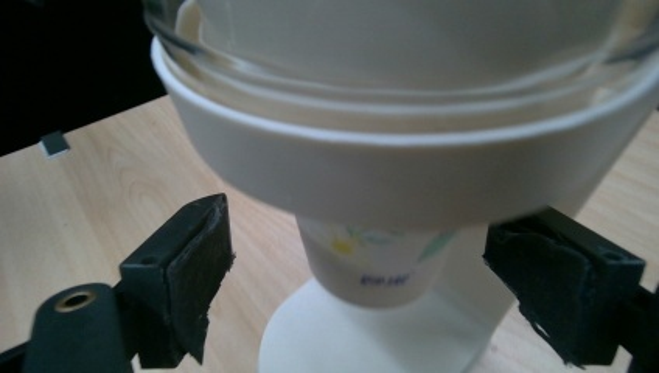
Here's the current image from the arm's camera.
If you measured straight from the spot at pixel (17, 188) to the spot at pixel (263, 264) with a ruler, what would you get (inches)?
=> 10.4 inches
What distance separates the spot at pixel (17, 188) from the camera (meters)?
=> 0.320 meters
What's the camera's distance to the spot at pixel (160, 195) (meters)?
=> 0.306 meters
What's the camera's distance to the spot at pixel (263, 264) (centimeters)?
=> 24.8 centimeters
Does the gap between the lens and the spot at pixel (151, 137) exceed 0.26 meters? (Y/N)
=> Y
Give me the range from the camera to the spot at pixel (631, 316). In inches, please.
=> 2.4 inches
